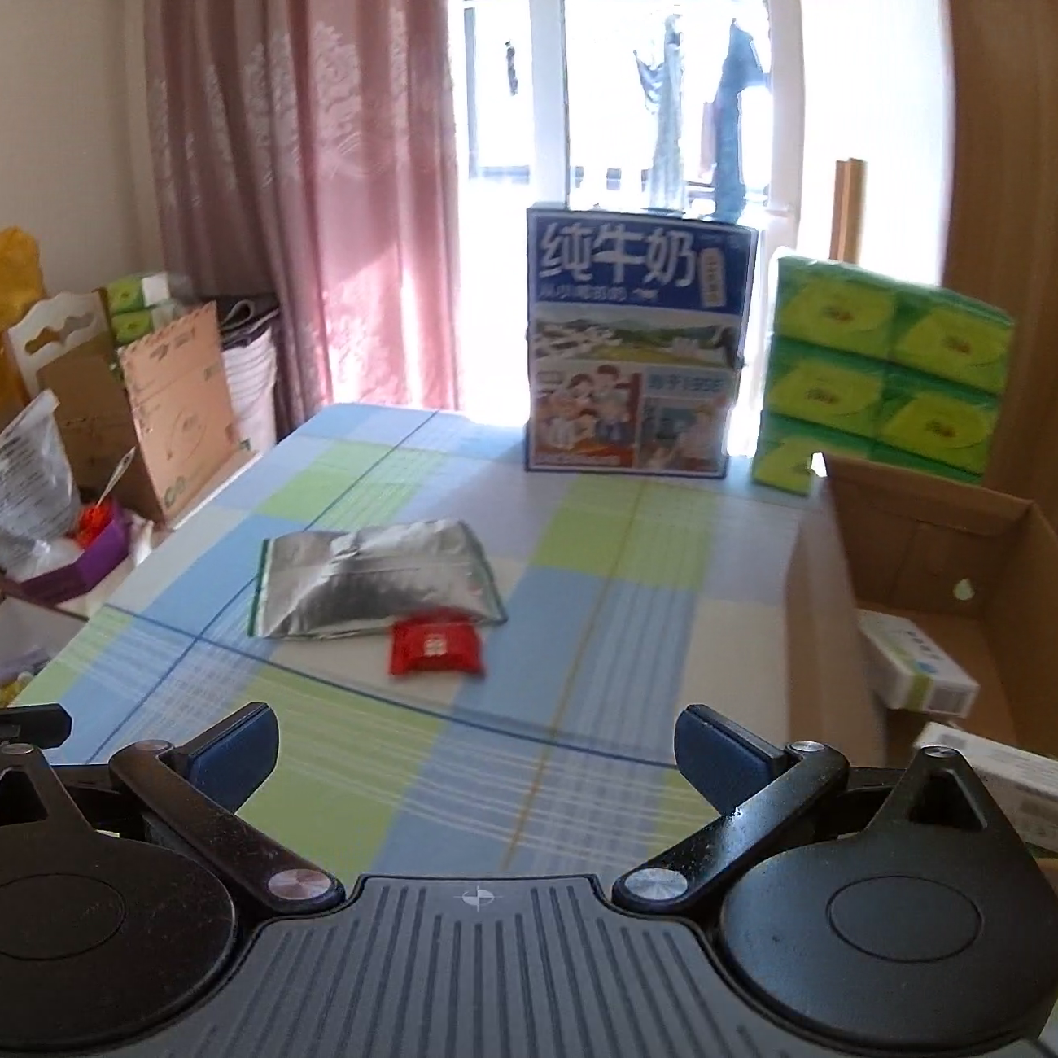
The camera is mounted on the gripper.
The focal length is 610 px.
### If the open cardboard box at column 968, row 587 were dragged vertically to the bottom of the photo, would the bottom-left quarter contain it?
no

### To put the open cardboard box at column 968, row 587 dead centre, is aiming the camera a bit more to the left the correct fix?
no

